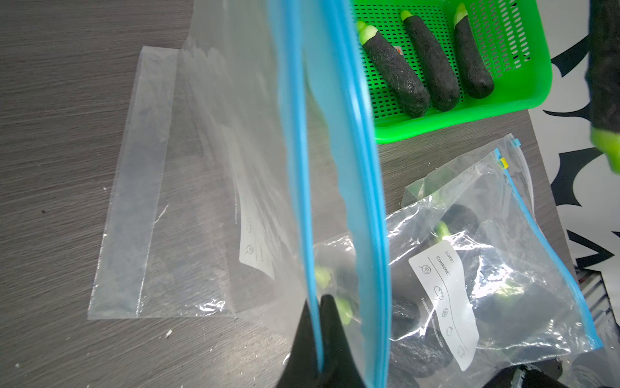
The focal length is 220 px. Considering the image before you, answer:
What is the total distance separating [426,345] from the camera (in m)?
0.234

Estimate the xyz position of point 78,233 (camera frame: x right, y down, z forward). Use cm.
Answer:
(-22.6, 4.2, 20.6)

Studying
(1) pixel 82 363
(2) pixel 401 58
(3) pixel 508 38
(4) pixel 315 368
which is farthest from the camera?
(3) pixel 508 38

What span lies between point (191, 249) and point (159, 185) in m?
0.073

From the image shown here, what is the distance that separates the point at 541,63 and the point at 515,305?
31.7 centimetres

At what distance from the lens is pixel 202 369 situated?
22.8 cm

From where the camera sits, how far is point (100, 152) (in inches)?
8.55

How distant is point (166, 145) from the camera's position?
0.769 ft

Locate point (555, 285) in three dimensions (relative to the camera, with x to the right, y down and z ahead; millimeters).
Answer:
(293, 113, 263)

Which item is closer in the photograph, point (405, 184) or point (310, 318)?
point (310, 318)

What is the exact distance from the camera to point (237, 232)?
248 millimetres

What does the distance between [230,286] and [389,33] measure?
15.82 inches

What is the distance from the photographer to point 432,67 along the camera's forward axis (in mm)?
321

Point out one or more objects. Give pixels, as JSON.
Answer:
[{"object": "clear blue-zippered plastic bag", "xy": [234, 151]}]

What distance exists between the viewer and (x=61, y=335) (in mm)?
196

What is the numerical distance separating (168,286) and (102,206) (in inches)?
3.90

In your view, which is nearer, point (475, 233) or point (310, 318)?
point (310, 318)

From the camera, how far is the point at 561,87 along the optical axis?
436mm
